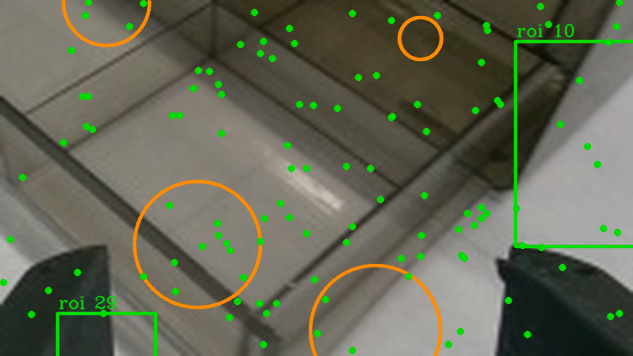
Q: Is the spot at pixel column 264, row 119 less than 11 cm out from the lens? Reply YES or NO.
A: NO
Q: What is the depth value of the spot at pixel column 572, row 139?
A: 20.8 cm
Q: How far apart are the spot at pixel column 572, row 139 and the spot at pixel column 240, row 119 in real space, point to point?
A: 8.8 cm
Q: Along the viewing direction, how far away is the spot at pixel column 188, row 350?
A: 14.6 cm
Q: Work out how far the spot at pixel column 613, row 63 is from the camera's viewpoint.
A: 19.3 cm
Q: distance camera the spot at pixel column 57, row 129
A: 18.2 cm
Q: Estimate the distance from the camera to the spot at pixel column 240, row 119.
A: 19.4 cm
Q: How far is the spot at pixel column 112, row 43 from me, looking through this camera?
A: 20.6 cm
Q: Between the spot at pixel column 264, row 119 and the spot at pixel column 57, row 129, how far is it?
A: 5.2 cm
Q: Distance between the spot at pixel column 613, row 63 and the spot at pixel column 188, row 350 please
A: 12.4 cm
